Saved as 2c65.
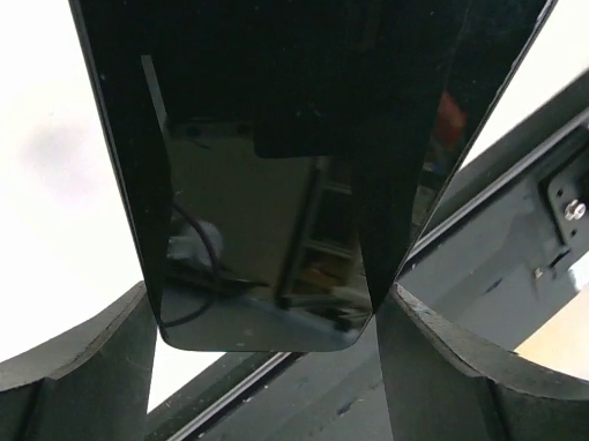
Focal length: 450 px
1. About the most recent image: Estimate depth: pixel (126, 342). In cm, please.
About 10.8 cm.
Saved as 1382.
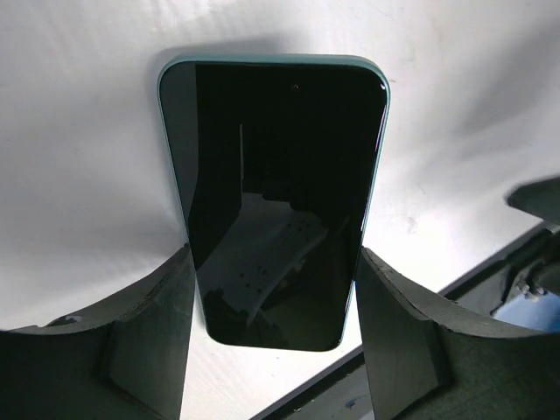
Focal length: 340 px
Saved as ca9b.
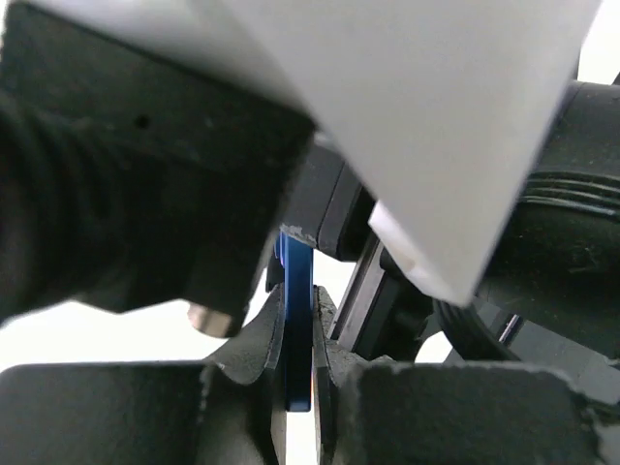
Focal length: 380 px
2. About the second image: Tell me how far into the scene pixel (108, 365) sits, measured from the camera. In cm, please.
About 6.6 cm.
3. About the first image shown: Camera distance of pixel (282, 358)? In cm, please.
About 31.2 cm.
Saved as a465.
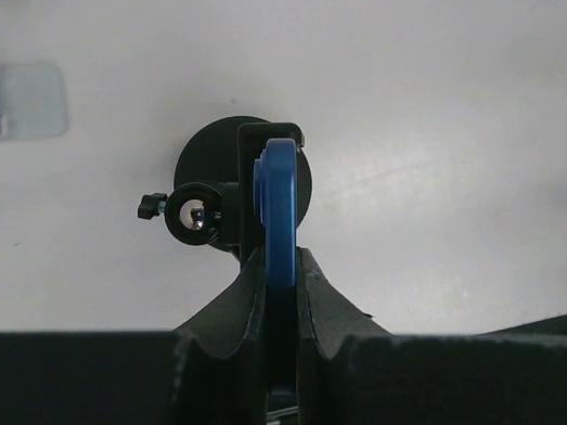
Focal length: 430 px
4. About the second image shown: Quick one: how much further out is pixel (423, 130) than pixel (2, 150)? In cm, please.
About 8.2 cm.
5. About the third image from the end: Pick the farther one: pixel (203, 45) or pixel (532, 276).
Pixel (532, 276).
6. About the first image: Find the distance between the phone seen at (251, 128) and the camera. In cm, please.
About 8.1 cm.
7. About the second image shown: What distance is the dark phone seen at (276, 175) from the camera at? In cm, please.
About 11.6 cm.
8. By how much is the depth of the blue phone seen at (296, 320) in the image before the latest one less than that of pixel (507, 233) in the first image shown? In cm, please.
24.9 cm.
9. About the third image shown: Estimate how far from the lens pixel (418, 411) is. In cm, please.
About 3.1 cm.
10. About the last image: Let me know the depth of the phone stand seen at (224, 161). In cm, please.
About 35.0 cm.
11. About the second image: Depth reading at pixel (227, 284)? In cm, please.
About 14.9 cm.
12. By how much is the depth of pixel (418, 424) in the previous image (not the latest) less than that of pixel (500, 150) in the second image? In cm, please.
19.7 cm.
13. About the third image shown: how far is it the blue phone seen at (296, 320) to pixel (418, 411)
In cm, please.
About 7.4 cm.
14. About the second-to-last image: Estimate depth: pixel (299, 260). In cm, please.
About 11.1 cm.
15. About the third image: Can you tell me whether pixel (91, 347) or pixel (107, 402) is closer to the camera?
Pixel (107, 402).
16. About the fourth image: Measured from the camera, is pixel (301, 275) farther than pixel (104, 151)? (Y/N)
N.
